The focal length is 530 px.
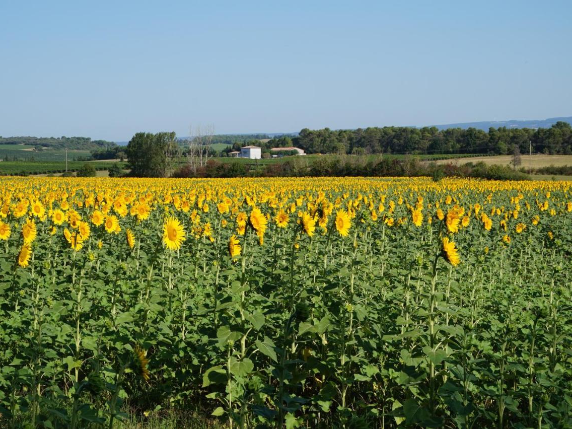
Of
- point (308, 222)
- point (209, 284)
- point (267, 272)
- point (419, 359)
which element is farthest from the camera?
point (209, 284)

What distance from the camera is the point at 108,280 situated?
22.1 ft

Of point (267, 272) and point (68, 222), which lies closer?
point (267, 272)

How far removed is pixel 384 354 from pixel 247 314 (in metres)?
1.49

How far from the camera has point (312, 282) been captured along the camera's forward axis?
5924 millimetres

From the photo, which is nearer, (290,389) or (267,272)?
(290,389)

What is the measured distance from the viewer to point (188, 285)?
21.1ft

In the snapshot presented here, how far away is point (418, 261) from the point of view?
5.12 metres

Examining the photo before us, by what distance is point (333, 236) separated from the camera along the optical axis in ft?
20.1

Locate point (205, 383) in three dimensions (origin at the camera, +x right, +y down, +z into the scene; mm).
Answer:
(-671, 1401, 4375)

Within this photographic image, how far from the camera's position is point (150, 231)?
10.0 metres

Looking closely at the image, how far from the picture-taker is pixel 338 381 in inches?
198

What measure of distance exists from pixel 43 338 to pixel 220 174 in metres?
48.8

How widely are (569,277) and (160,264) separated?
24.4 ft

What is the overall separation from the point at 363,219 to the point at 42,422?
389 centimetres

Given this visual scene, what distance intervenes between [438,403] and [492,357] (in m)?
0.77

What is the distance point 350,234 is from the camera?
381 inches

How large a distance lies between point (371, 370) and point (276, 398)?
833mm

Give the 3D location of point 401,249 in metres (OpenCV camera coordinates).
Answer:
(1.78, 0.55, 8.23)

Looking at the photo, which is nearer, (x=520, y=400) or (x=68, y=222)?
(x=520, y=400)

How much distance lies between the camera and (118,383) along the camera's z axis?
2.90 m

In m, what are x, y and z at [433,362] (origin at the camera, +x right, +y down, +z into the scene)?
(1.07, 1.08, 3.88)

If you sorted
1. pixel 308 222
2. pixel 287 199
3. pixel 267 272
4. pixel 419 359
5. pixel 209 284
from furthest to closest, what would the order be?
pixel 287 199, pixel 209 284, pixel 267 272, pixel 308 222, pixel 419 359
